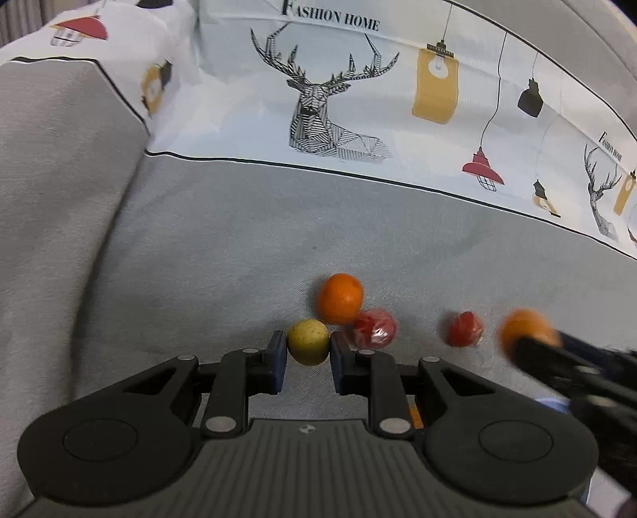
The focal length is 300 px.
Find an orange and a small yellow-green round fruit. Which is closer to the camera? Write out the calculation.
Orange: pixel (339, 305), depth: about 20.1 cm
Small yellow-green round fruit: pixel (308, 337), depth: about 13.7 cm
Depths: 13.7 < 20.1
Answer: small yellow-green round fruit
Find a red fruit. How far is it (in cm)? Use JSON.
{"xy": [374, 326], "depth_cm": 20.1}
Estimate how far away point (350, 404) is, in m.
0.19
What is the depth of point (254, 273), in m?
0.23
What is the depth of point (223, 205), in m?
0.26
